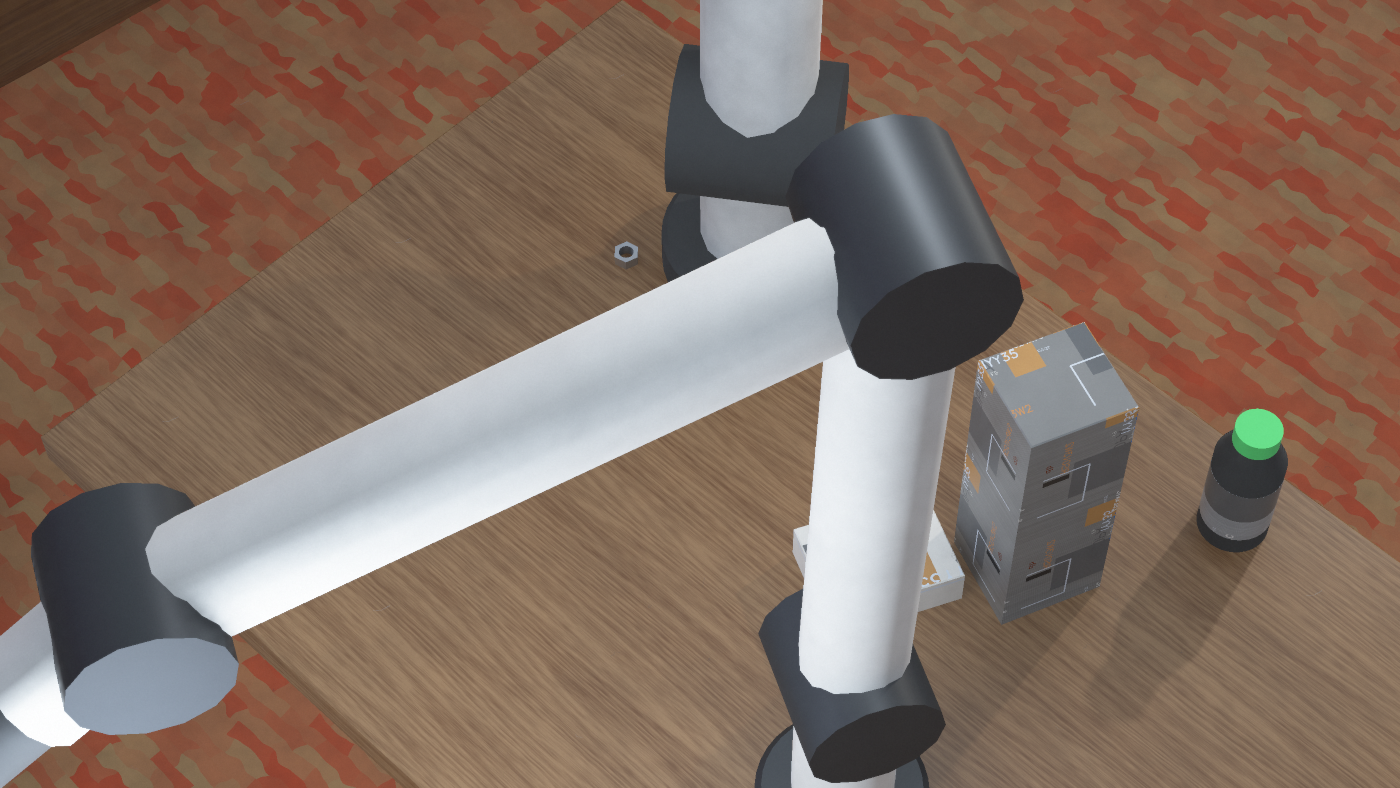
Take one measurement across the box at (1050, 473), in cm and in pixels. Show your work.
Physical size: about 9.7 cm
Edges: (965, 463), (1121, 483)
Size in pixels = sqrt((1121 - 965)^2 + (483 - 463)^2) = 157 px
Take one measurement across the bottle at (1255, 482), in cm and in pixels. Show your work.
Physical size: about 4.6 cm
Edges: (1209, 469), (1280, 490)
Size in pixels = sqrt((1280 - 1209)^2 + (490 - 469)^2) = 74 px
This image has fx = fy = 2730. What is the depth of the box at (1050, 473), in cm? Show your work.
Distance from the camera = focal length * physical size / size in pixels = 2730 * 9.7 / 157 = 168.7 cm
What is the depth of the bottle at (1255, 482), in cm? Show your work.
Distance from the camera = focal length * physical size / size in pixels = 2730 * 4.6 / 74 = 169.7 cm
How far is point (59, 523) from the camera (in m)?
1.256
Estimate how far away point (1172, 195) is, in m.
2.881
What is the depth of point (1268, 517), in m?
1.750
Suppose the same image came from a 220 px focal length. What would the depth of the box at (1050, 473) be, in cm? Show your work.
Distance from the camera = focal length * physical size / size in pixels = 220 * 9.7 / 157 = 13.6 cm
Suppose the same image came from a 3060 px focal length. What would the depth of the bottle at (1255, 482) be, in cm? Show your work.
Distance from the camera = focal length * physical size / size in pixels = 3060 * 4.6 / 74 = 190.2 cm
